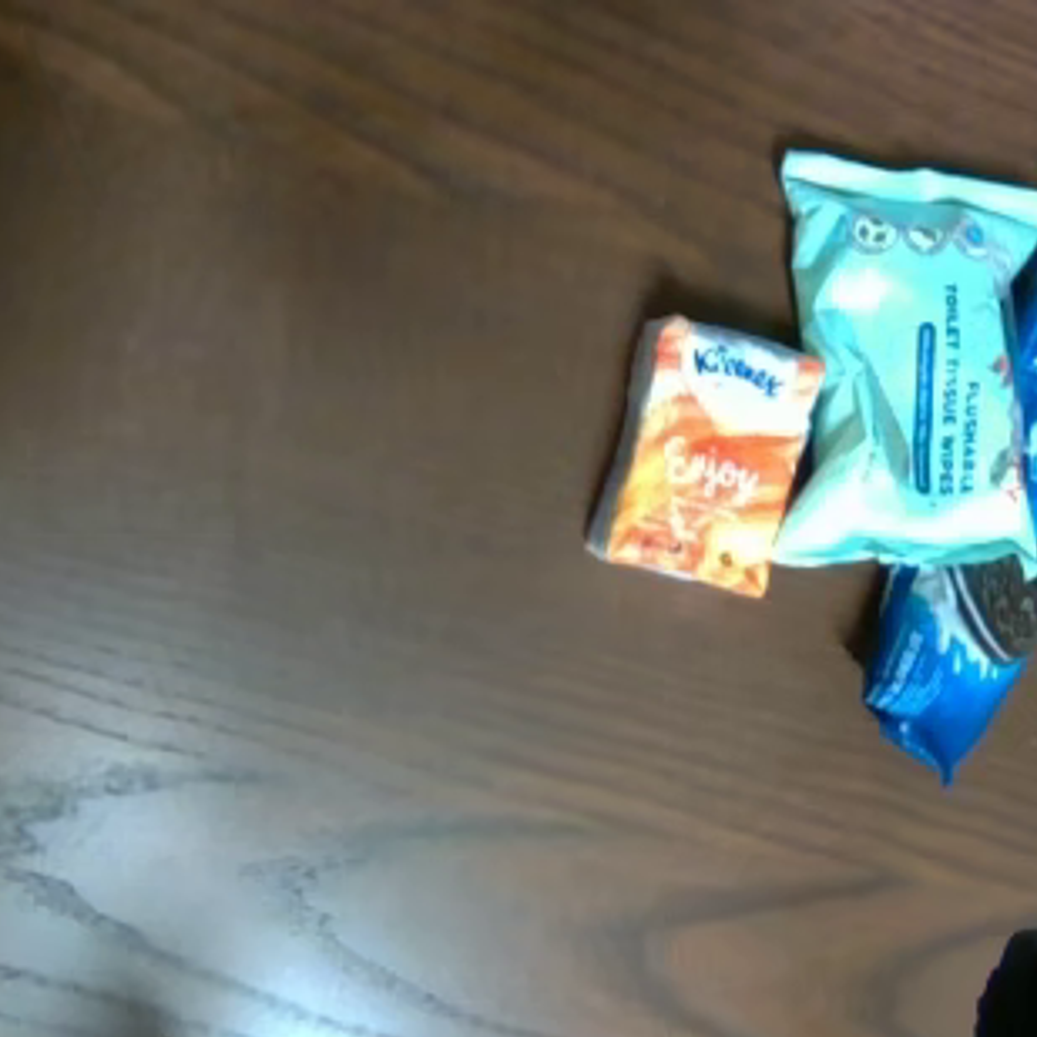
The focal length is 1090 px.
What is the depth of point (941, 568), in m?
0.33
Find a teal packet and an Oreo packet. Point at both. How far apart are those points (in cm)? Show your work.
Teal packet: at (914, 239), depth ≈ 31.0 cm
Oreo packet: at (968, 615), depth ≈ 33.3 cm
Gap in the image plane ≈ 11.1 cm
Depth gap = 33.3 - 31.0 = 2.3 cm
Total distance = √(gap in the image plane² + depth gap²) = √(11.1² + 2.3²) = 11.3 cm
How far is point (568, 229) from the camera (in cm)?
32.8
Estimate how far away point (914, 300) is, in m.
0.31
